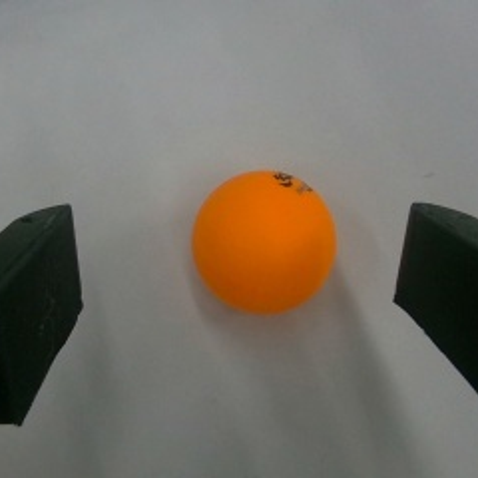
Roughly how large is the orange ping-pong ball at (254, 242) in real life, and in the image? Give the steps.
Real span: about 3.8 cm
Edge pixels: (192, 242), (335, 242)
Span in pixels = 335 - 192 = 143 px
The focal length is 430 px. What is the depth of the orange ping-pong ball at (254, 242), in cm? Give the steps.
Depth = focal length * real span / span in pixels = 430 * 3.8 / 143 = 11.4 cm
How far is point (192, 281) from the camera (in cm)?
14.2
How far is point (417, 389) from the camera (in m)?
0.13
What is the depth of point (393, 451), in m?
0.13
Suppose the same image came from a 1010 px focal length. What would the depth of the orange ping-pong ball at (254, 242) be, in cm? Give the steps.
Depth = focal length * real span / span in pixels = 1010 * 3.8 / 143 = 26.8 cm
